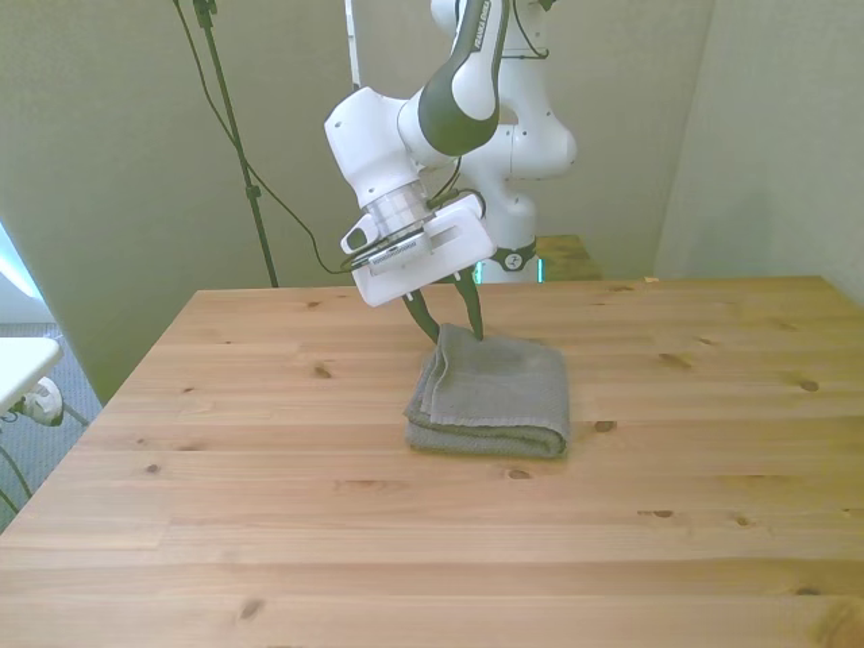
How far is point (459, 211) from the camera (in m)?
0.656
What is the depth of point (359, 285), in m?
0.731
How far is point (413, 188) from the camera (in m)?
0.665
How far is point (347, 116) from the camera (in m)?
0.637
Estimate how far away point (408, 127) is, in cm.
66.1
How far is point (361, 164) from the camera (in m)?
0.647
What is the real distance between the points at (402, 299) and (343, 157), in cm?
19.9
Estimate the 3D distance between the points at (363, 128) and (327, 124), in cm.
5.1
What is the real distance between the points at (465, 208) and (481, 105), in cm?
11.8
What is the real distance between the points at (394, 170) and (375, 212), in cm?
5.6
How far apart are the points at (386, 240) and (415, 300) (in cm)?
8.8
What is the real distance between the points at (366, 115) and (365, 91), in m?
0.035
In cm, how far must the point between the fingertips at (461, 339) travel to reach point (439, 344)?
3.1
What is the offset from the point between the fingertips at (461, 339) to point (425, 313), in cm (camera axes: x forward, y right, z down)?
0.1, -4.8, -3.5
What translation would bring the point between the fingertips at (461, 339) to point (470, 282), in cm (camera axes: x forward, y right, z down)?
-3.3, 1.1, -7.6
